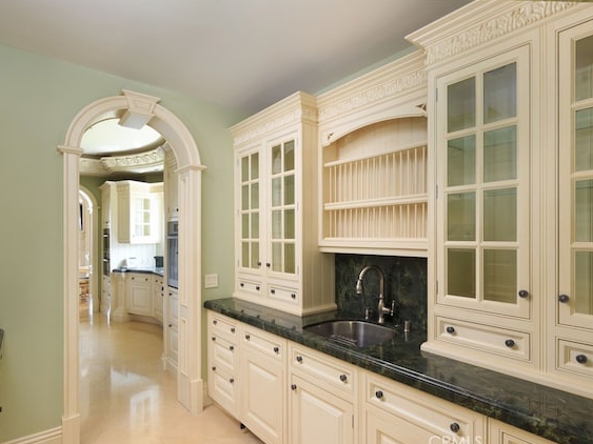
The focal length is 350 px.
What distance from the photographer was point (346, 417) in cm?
173

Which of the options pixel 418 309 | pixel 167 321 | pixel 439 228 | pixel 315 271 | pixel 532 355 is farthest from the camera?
pixel 167 321

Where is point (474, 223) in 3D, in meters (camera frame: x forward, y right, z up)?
(1.49, 0.78, -0.01)

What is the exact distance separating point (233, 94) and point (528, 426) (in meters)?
2.95

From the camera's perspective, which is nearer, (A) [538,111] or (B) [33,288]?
(A) [538,111]

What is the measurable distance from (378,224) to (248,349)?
50.4 inches

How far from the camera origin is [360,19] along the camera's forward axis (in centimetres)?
196

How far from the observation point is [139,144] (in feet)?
17.3

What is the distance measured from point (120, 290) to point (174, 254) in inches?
120

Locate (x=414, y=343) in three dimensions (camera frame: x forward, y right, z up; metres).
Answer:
(1.77, 0.62, -0.63)

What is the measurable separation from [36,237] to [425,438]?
2.61 meters

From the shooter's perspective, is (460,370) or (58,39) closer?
(460,370)

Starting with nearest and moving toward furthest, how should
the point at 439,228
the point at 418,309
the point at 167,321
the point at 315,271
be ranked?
the point at 439,228, the point at 418,309, the point at 315,271, the point at 167,321

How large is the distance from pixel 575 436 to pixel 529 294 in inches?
19.0

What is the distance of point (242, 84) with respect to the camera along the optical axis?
2861 millimetres

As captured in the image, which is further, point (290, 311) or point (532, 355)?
point (290, 311)

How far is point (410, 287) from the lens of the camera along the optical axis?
2.19 meters

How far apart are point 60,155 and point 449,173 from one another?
2.54 meters

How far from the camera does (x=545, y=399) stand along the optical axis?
45.4 inches

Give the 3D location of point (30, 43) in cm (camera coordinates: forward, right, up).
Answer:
(228, -170, 114)

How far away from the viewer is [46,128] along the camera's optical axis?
8.04 feet

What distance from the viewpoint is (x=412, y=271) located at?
2.19 m

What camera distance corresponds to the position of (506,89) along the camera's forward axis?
141 centimetres
